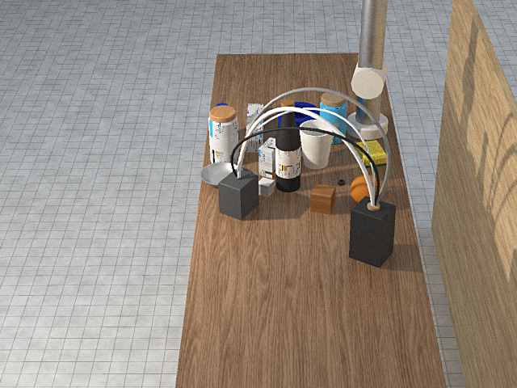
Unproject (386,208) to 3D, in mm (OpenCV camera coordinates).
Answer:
(272, 30, 2091)

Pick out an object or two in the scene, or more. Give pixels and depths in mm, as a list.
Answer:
- sponge (375, 153): 2483 mm
- box (267, 158): 2412 mm

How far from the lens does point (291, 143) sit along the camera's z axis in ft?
7.580

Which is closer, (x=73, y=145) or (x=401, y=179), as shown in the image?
(x=401, y=179)

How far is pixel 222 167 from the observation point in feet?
8.083

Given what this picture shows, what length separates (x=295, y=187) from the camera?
238.2 centimetres

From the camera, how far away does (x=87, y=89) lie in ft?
14.239

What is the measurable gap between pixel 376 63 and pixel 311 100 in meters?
0.333

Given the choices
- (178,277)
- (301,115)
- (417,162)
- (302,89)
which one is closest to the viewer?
(302,89)

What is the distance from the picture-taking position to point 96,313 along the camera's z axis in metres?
3.060

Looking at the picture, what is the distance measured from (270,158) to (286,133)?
0.399 feet

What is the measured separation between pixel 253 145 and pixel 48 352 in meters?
0.931

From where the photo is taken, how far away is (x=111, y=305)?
3.088m

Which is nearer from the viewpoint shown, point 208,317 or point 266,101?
point 208,317

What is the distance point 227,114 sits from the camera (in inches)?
95.18

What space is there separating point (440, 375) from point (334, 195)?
59.3cm

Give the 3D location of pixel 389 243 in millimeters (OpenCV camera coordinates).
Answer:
(285, 108, 2135)

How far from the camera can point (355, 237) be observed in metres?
2.120
